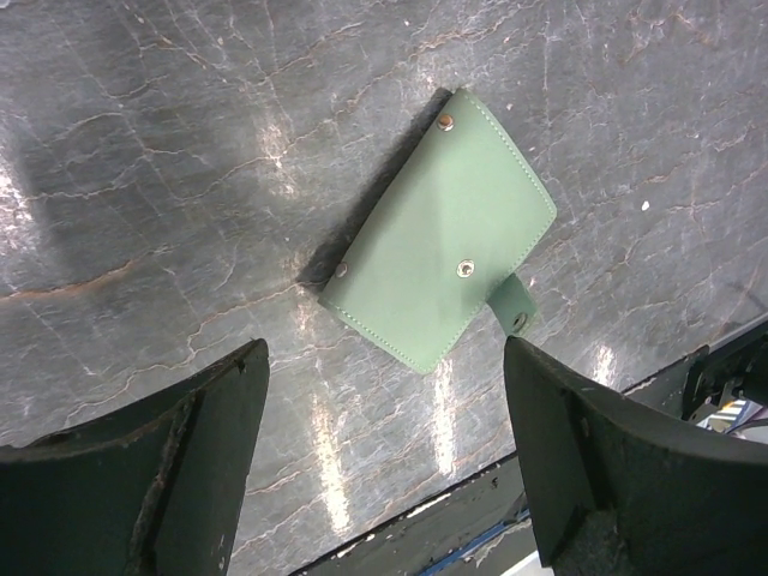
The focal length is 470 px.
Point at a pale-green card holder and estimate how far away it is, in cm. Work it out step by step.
Location: (438, 251)
Edge pixels: (391, 353), (525, 160)
Size in pixels = sqrt((525 - 391)^2 + (353 - 160)^2) = 235 px
True size: about 10.4 cm
Distance = focal length * true size / size in pixels = 470 * 10.4 / 235 = 20.8 cm
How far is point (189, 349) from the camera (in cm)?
17.6
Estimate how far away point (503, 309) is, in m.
0.222
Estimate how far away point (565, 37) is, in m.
0.214
